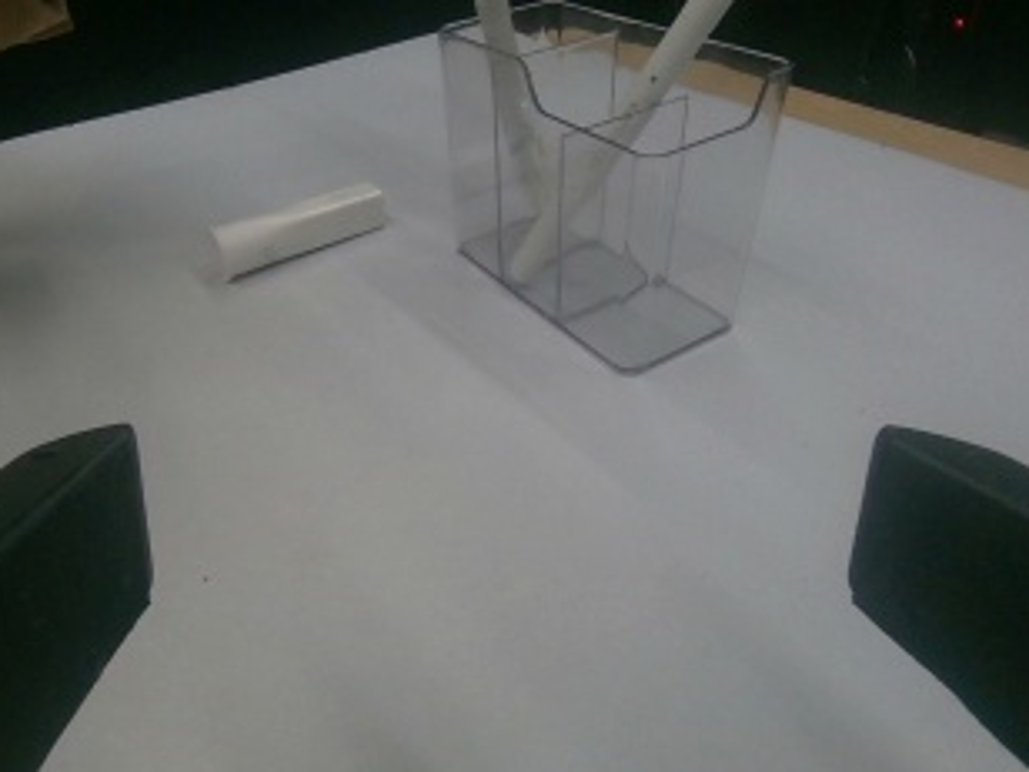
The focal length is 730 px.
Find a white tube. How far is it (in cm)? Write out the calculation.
Position in the image: (262, 242)
Edge pixels: (217, 255), (382, 201)
Span in the image = sqrt((382 - 217)**2 + (255 - 201)**2) = 174 px
Physical span ~ 8.9 cm
Distance = focal length * physical span / span in the image = 730 * 8.9 / 174 = 37.3 cm
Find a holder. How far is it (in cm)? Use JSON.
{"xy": [649, 175], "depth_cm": 22.4}
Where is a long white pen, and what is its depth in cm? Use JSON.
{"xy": [673, 51], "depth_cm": 25.2}
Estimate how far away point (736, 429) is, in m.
0.25
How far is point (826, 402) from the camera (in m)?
0.26
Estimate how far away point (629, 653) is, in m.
0.19
